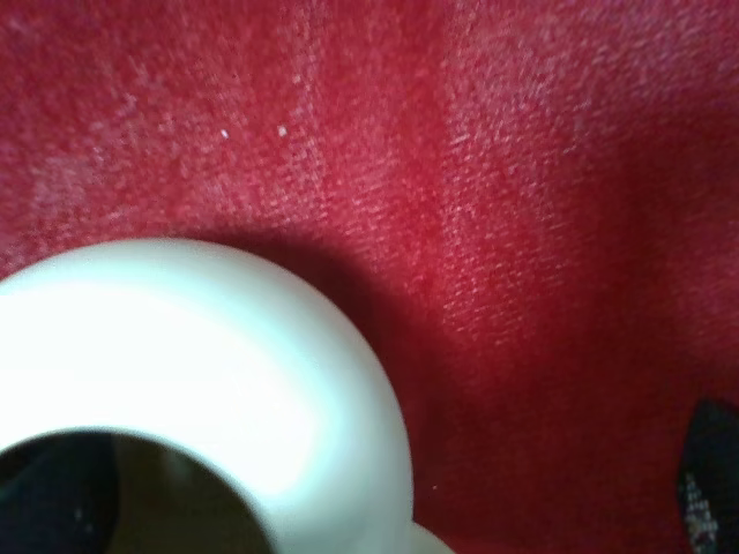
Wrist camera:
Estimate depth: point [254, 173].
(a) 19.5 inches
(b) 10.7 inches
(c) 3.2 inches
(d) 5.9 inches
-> (d) 5.9 inches
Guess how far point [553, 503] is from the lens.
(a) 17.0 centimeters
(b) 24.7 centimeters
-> (a) 17.0 centimeters
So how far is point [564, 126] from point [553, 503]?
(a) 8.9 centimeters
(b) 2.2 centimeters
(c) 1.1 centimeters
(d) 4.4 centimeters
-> (a) 8.9 centimeters
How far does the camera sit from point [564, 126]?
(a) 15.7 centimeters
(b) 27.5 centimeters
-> (a) 15.7 centimeters
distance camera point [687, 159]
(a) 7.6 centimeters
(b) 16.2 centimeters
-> (b) 16.2 centimeters
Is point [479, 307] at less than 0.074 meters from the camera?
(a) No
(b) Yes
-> (a) No
